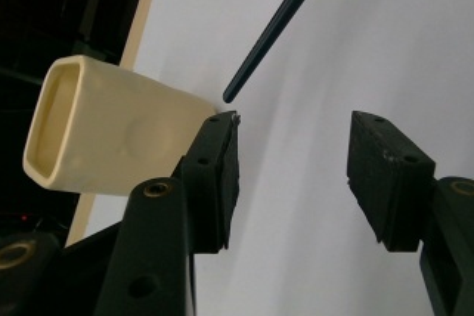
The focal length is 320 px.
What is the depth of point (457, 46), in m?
0.16
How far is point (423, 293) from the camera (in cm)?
15.1
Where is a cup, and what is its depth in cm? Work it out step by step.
Location: (117, 123)
Edge pixels: (99, 192), (136, 73)
Size in pixels = sqrt((136 - 99)**2 + (192 - 73)**2) = 125 px
Actual size ~ 8.0 cm
Depth = focal length * actual size / size in pixels = 320 * 8.0 / 125 = 20.5 cm
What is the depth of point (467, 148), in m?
0.15
